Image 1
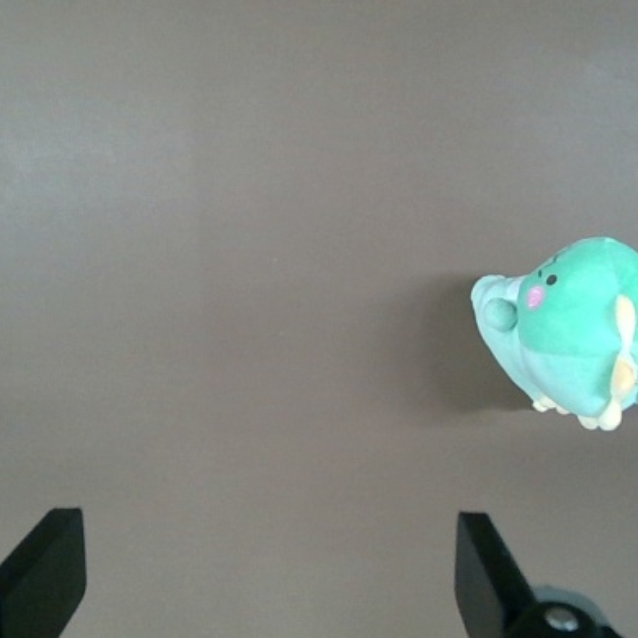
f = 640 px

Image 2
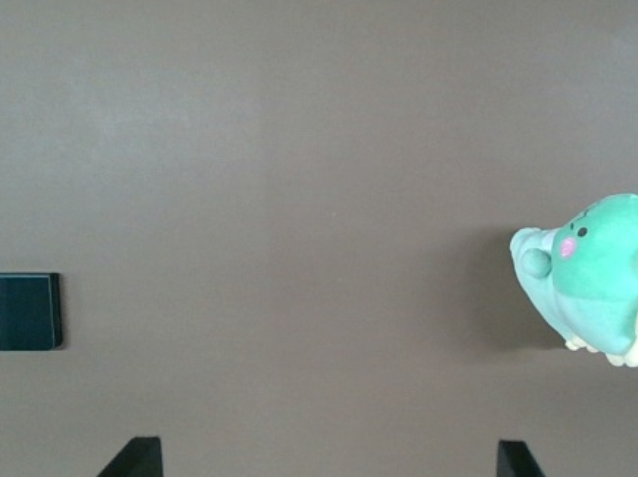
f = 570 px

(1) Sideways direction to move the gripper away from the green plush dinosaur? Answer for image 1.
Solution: Left.
